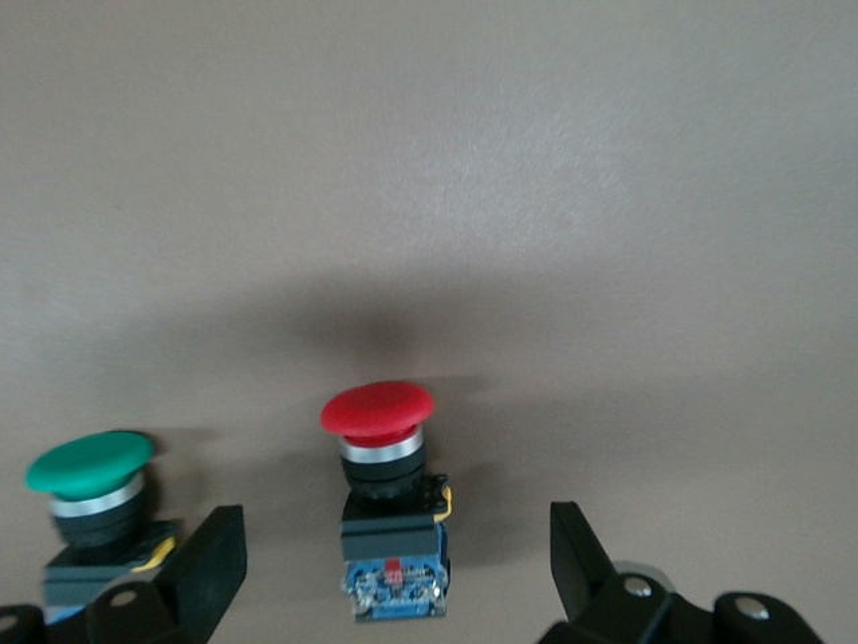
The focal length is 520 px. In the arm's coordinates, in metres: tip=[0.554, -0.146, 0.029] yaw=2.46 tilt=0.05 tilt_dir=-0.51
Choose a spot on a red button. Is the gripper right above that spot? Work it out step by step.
Red button: pixel (382, 499)
Going straight down, the gripper lands at: (404, 481)
Error right in the picture ≈ -0.008 m
Error up in the picture ≈ -0.006 m
Picture right, in the arm's axes = (cos(yaw), sin(yaw)) = (cos(2.46), sin(2.46)) = (-0.777, 0.630)
Picture up, in the arm's axes = (-sin(yaw), cos(yaw)) = (-0.630, -0.777)
Move = error right * picture right + error up * picture up = -0.008 * (-0.777, 0.630) + (-0.006) * (-0.630, -0.777) = (0.010, 0.000) m
New position = tip + move = (0.554, -0.146) + (0.010, 0.000) = (0.564, -0.146) m
Distance to move = sqrt(0.010^2 + 0.000^2) = 0.010 m
Lined up (within 0.02 m)? 0.010 < 0.02, so yes
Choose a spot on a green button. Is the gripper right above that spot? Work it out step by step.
Green button: pixel (90, 517)
Going straight down, the gripper lands at: (404, 481)
Error right in the picture ≈ -0.112 m
Error up in the picture ≈ -0.010 m
Picture right, in the arm's axes = (cos(yaw), sin(yaw)) = (cos(2.46), sin(2.46)) = (-0.777, 0.630)
Picture up, in the arm's axes = (-sin(yaw), cos(yaw)) = (-0.630, -0.777)
Move = error right * picture right + error up * picture up = -0.112 * (-0.777, 0.630) + (-0.010) * (-0.630, -0.777) = (0.093, -0.063) m
New position = tip + move = (0.554, -0.146) + (0.093, -0.063) = (0.647, -0.209) m
Distance to move = sqrt(0.093^2 + (-0.063)^2) = 0.112 m
Lined up (within 0.02 m)? 0.112 >= 0.02, so no
